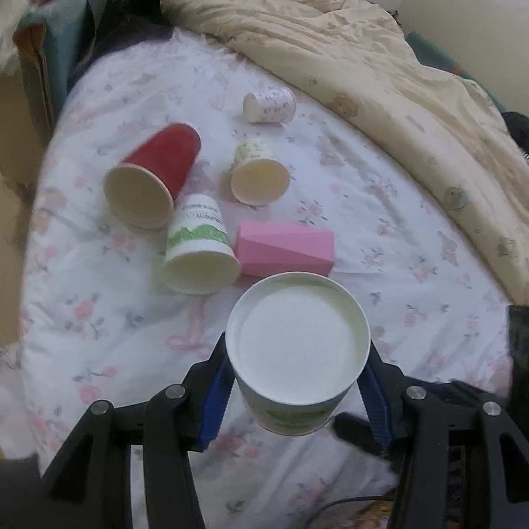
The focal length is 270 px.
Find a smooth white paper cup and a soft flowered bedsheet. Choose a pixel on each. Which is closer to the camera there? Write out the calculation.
Smooth white paper cup: pixel (296, 332), depth ≈ 9.0 cm
Soft flowered bedsheet: pixel (105, 330), depth ≈ 20.5 cm
Depths: 9.0 < 20.5
Closer to the camera: smooth white paper cup
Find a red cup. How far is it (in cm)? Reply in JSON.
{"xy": [141, 190], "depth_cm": 22.3}
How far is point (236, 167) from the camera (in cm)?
28.5
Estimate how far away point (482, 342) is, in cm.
36.3
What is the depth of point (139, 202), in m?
0.236
